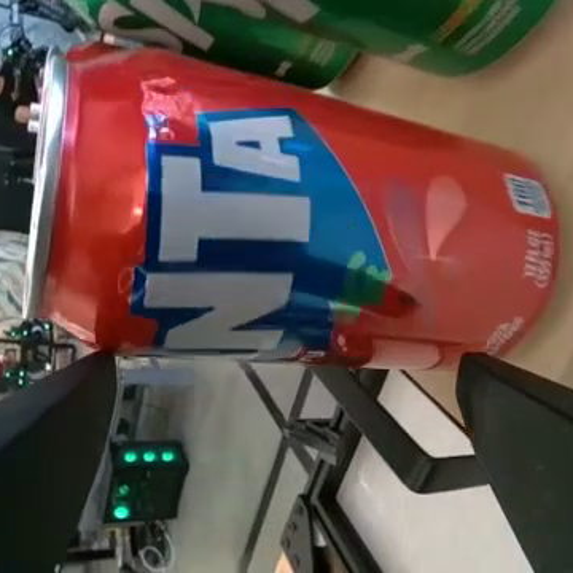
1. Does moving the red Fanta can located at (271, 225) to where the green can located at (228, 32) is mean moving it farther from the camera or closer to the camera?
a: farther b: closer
a
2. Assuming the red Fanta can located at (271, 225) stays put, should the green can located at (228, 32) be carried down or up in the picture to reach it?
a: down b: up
a
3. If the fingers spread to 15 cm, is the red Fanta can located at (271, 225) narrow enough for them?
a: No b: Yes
b
